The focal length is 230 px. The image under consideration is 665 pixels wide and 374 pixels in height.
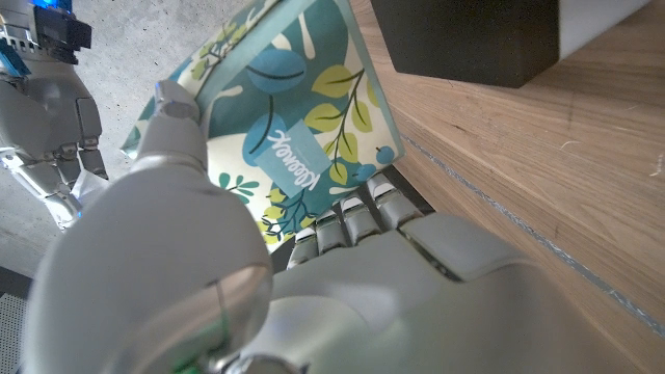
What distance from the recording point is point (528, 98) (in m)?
0.24

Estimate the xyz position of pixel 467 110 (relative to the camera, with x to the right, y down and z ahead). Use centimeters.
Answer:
(20.8, -11.2, 34.7)

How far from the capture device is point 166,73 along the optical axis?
77.0cm

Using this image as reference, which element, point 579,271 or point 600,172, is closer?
point 600,172

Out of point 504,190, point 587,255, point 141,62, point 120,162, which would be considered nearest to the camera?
point 587,255

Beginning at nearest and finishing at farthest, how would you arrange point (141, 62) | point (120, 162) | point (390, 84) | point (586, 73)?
point (586, 73)
point (390, 84)
point (141, 62)
point (120, 162)

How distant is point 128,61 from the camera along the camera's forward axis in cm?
74.2

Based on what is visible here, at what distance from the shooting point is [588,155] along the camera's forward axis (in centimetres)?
21.5

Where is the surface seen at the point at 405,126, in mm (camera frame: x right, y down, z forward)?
(211, -164, 626)

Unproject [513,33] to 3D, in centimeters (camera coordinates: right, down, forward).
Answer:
(10.2, -8.0, 12.7)

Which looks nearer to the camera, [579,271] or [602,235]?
[602,235]

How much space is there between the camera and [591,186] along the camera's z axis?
229 millimetres

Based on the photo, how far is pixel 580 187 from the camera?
24.0 cm

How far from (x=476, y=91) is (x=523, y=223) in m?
0.21

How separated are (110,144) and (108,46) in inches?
12.06

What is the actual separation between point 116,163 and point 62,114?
2.666 feet

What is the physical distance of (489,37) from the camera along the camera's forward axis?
0.14m

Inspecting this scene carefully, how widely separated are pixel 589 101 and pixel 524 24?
132 millimetres

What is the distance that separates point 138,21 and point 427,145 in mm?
903

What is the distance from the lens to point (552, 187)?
274 millimetres

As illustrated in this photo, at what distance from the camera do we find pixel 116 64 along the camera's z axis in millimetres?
742

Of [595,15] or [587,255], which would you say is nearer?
[595,15]

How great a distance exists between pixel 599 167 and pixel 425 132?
1.097 ft
